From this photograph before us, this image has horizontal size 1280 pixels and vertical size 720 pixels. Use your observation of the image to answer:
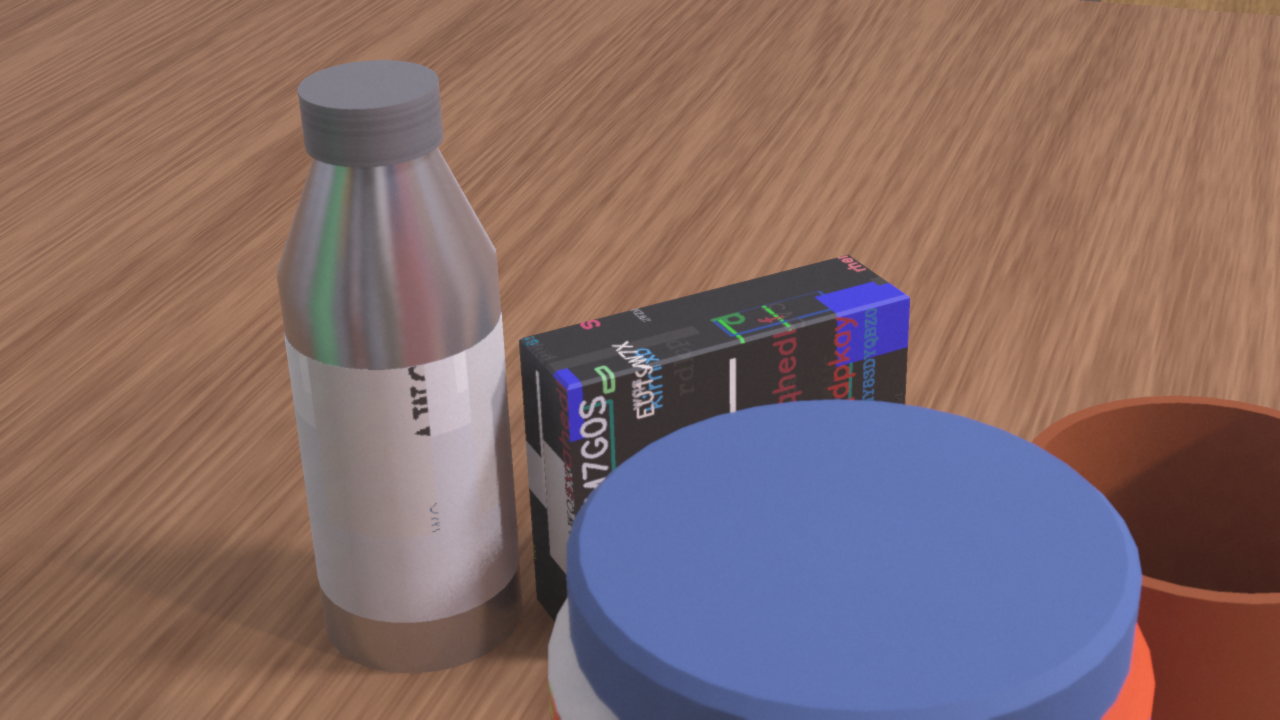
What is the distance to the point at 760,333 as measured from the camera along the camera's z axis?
1.390 ft

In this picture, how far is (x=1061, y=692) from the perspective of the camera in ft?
0.766

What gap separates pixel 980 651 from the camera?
23.7 cm

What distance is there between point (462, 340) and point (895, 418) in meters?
0.139

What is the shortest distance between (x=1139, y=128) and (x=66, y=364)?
415 millimetres

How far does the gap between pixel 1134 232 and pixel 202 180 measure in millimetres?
348

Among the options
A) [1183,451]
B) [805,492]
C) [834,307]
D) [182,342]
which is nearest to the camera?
[805,492]

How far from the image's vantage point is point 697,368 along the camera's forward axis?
41.8 cm

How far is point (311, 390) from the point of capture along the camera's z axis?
408 millimetres

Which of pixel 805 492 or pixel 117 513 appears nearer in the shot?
pixel 805 492

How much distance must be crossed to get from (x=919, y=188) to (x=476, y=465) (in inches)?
12.16

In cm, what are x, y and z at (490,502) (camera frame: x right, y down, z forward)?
(-3.5, 3.3, 42.7)

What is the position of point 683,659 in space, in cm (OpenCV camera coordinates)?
(0.6, 3.9, 23.8)

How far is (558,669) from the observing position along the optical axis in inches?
10.48

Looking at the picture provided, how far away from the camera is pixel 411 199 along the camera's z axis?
39.1 centimetres

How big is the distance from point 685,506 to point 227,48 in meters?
0.627

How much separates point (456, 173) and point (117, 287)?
0.464 ft

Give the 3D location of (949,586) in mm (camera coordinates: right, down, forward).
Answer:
(42, 31, 250)

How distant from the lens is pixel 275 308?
23.98 inches

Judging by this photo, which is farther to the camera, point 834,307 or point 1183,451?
point 834,307

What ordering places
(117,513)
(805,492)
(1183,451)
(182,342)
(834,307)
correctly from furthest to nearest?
(182,342) > (117,513) > (834,307) > (1183,451) > (805,492)

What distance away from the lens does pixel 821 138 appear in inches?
28.57
